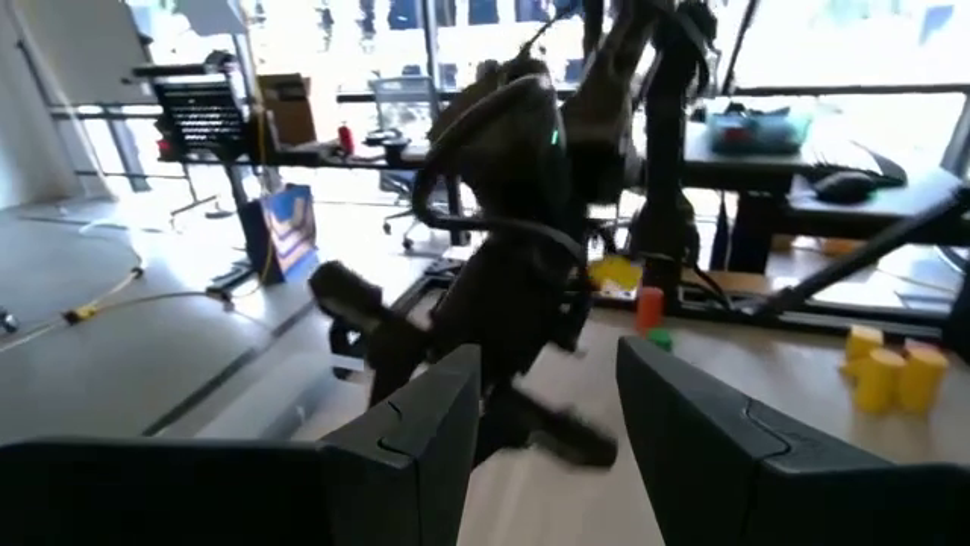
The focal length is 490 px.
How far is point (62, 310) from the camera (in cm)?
259.5
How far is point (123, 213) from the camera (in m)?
3.98
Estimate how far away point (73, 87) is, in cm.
368.9
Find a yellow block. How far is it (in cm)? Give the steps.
Location: (881, 369)
Endpoints: (867, 412), (886, 349)
Span in the image = √((886 - 867)² + (412 - 349)²) = 66 px
True span ≈ 7.0 cm
Distance = focal length × true span / span in the image = 490 × 7.0 / 66 = 52.0 cm
